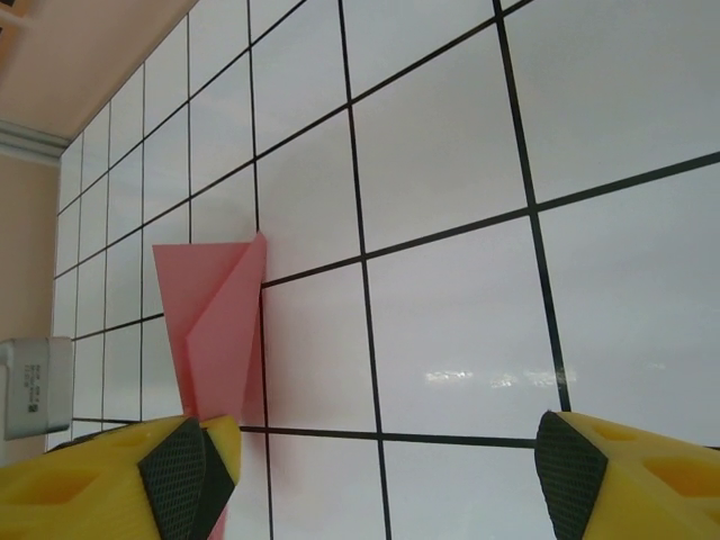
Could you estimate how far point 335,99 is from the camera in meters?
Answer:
Roughly 0.289 meters
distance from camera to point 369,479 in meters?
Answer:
Roughly 0.243 meters
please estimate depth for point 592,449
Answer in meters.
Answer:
Roughly 0.072 meters
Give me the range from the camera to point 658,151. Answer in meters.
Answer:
Roughly 0.168 meters
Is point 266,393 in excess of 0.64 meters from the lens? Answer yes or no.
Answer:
No
